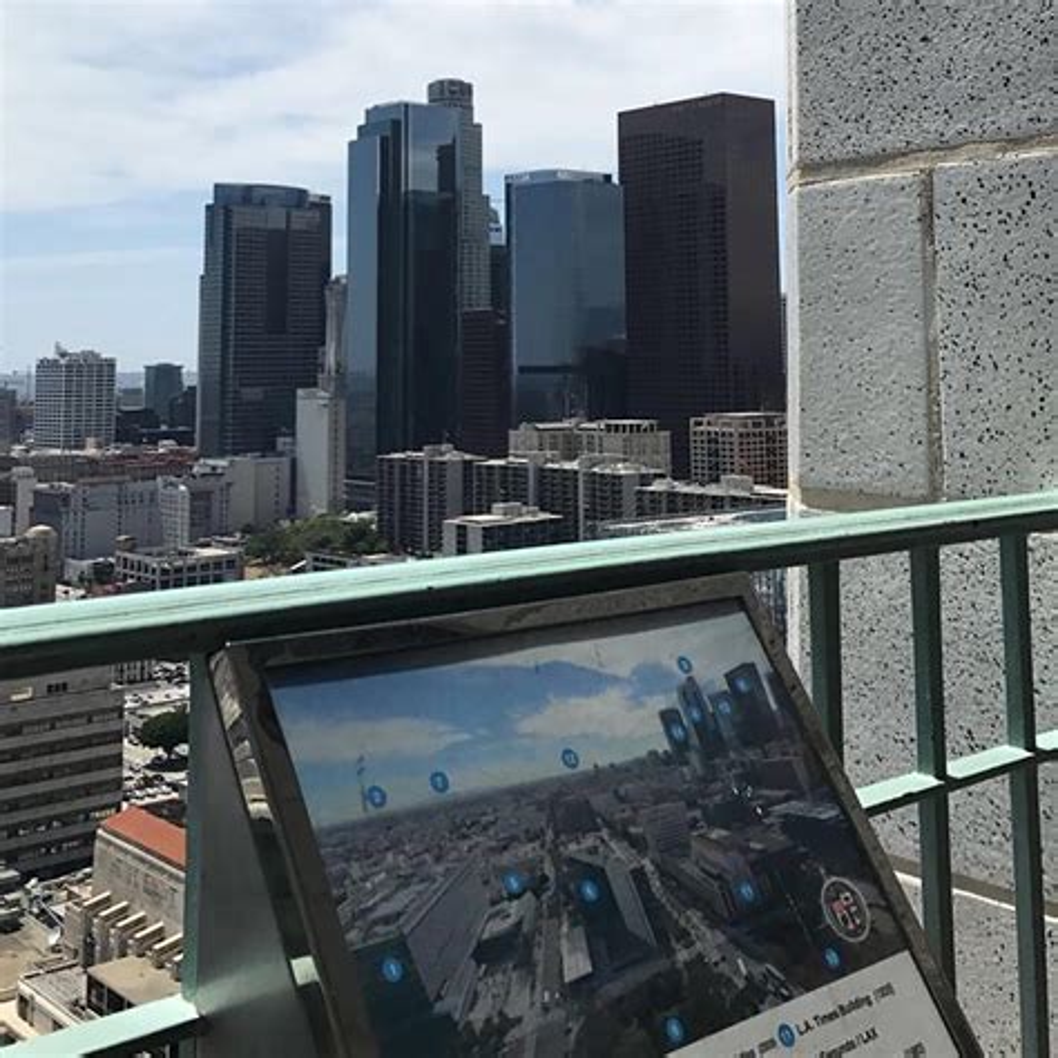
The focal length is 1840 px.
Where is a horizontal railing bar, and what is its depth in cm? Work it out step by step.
Position in the image: (956, 775)
Edges: (860, 802), (1056, 739)
Apparent size = √((1056 - 860)² + (802 - 739)²) = 206 px
Actual size ≈ 30.3 cm
Depth = focal length · actual size / apparent size = 1840 · 30.3 / 206 = 270.6 cm
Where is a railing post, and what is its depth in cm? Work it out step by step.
Position in the image: (934, 753)
Edges: (925, 547), (951, 985)
Apparent size = √((951 - 925)² + (985 - 547)²) = 439 px
Actual size ≈ 64.4 cm
Depth = focal length · actual size / apparent size = 1840 · 64.4 / 439 = 269.9 cm
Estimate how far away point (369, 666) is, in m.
2.60
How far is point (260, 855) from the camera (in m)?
2.59
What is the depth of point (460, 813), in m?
2.60
